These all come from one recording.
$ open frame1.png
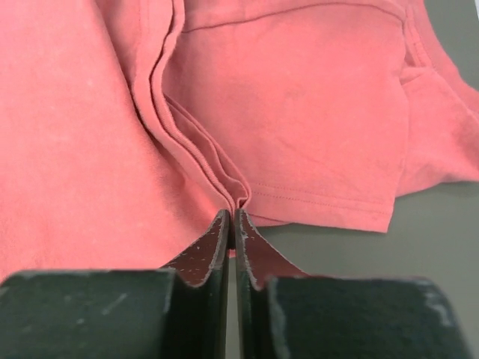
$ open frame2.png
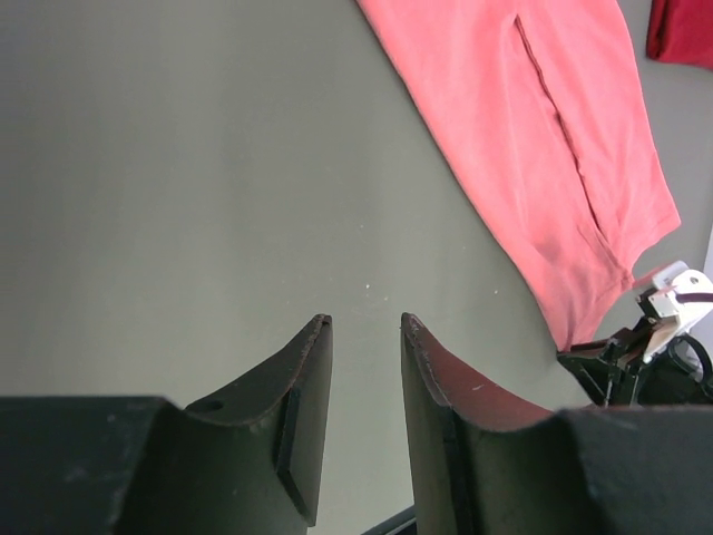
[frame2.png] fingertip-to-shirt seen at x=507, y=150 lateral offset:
right: 11.7 cm
